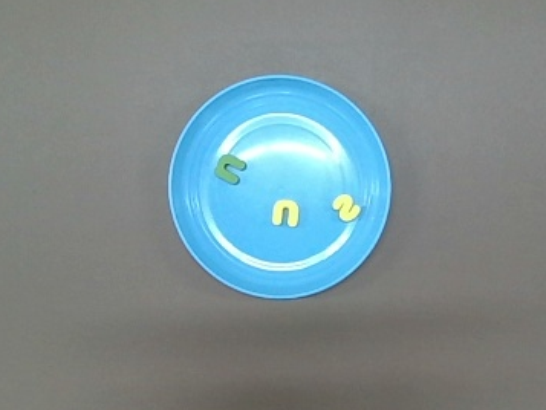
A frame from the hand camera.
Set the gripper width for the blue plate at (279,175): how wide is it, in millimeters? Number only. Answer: 197
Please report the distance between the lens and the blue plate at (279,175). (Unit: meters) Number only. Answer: 0.545
